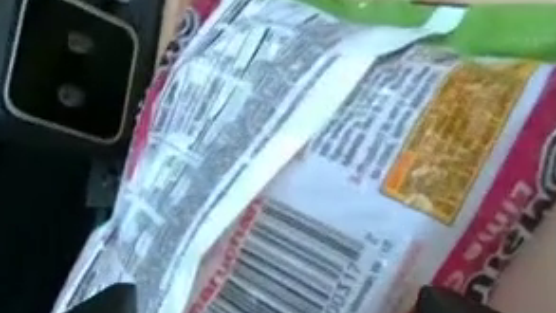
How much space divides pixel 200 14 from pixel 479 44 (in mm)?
77

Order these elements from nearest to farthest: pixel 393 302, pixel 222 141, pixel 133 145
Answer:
1. pixel 393 302
2. pixel 222 141
3. pixel 133 145

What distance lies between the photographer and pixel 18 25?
0.601 feet

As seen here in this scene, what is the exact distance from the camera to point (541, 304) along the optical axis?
0.13 metres

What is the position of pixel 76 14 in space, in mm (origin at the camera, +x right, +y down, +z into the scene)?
(-65, -46, 197)

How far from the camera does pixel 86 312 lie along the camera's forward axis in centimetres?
8.7

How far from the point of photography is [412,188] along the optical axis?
11.1 cm

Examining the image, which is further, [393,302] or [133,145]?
[133,145]

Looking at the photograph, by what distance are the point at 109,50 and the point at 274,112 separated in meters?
0.10

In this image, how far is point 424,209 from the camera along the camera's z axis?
0.11 meters

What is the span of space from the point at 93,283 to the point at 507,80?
0.343 ft

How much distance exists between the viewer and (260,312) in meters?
0.11

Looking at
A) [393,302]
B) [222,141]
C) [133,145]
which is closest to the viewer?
[393,302]

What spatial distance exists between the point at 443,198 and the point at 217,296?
4.6 centimetres

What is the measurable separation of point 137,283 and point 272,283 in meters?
0.04

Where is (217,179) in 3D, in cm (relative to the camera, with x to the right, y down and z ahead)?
(-1.3, 0.5, 13.0)

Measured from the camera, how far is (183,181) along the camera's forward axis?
0.14 metres

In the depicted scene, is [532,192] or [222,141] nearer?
[532,192]

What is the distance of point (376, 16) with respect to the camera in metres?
0.15

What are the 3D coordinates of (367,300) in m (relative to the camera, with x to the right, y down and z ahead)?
(0.015, 0.025, 0.109)

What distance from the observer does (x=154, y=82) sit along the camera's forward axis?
6.51 inches
